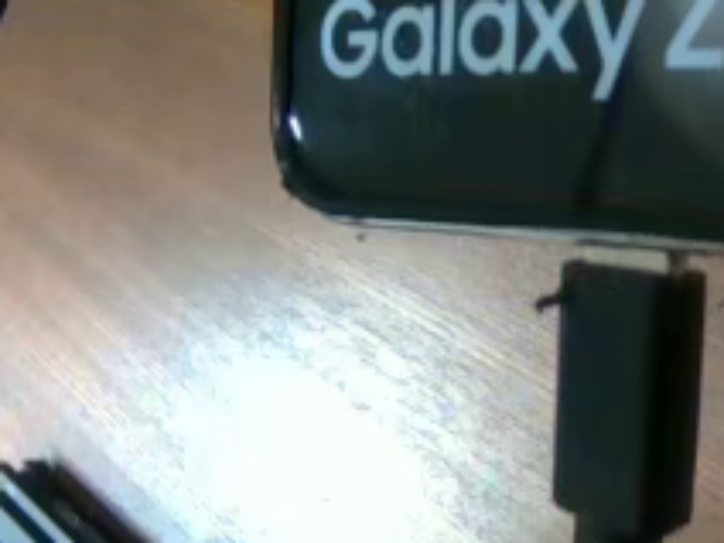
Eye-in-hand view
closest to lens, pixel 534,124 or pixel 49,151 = pixel 534,124
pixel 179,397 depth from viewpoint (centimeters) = 47.2
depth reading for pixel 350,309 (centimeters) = 41.1
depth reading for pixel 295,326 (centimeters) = 43.0
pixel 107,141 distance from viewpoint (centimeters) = 52.0
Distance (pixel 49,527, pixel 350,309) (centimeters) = 16.8
